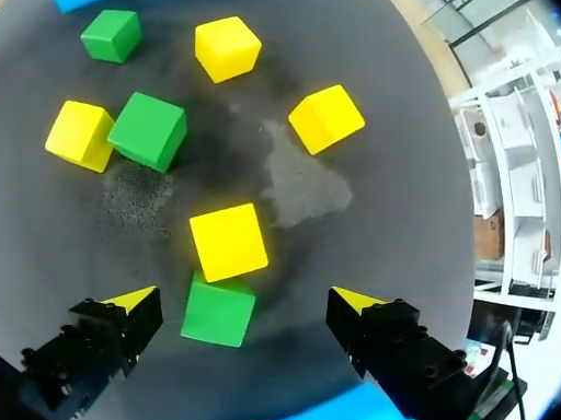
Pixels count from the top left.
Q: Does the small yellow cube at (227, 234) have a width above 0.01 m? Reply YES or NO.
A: YES
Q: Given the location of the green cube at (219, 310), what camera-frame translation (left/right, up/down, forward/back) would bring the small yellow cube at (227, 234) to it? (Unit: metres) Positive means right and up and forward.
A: (-0.004, -0.034, -0.002)
